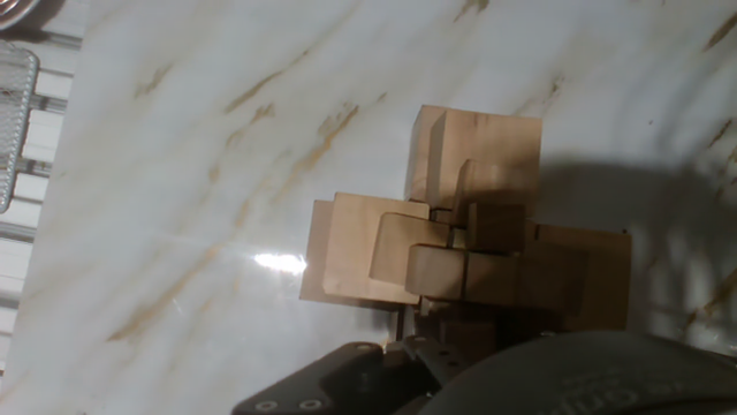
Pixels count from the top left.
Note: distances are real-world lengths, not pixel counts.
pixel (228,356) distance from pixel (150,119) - 17 centimeters
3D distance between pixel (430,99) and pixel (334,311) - 16 centimeters
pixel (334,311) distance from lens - 36 centimeters
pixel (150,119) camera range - 36 centimeters
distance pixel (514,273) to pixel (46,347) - 32 centimeters
